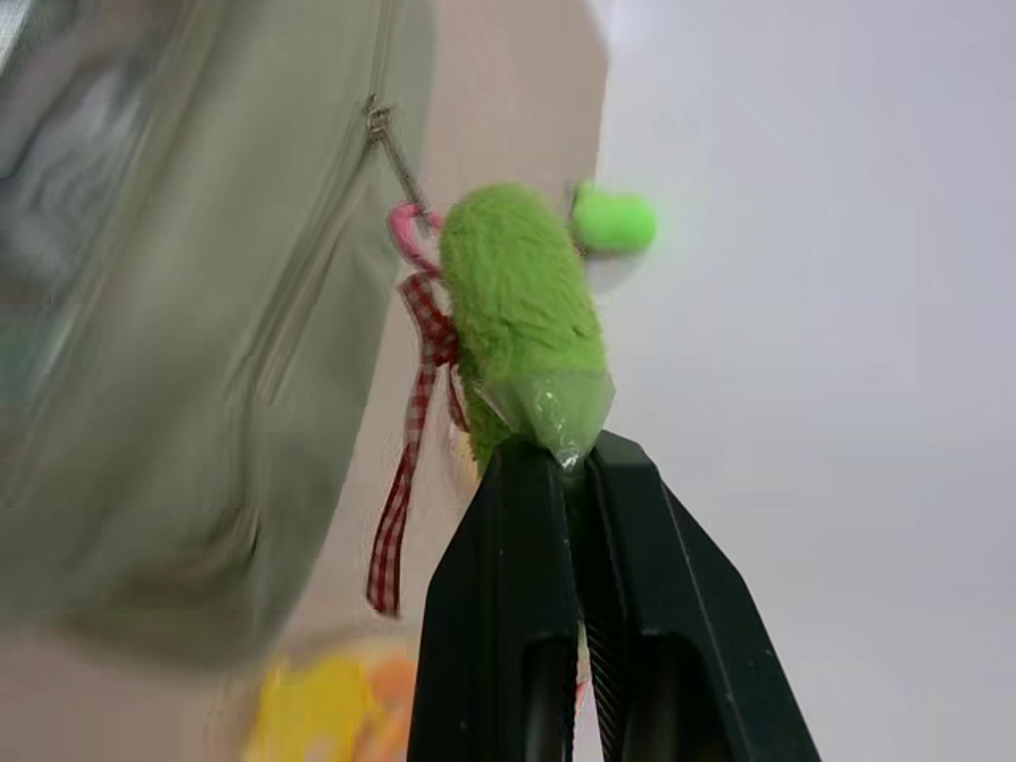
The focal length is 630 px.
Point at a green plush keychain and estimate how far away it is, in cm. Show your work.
Location: (521, 324)
Opposite edges: (459, 339), (596, 311)
Size in the image = √((596 − 459)² + (339 − 311)²) = 140 px
True size ≈ 2.3 cm
Distance = focal length × true size ÷ size in the image = 630 × 2.3 ÷ 140 = 10.3 cm
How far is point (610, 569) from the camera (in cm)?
6.8
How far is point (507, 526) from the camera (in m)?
0.069
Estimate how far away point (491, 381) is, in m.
0.095
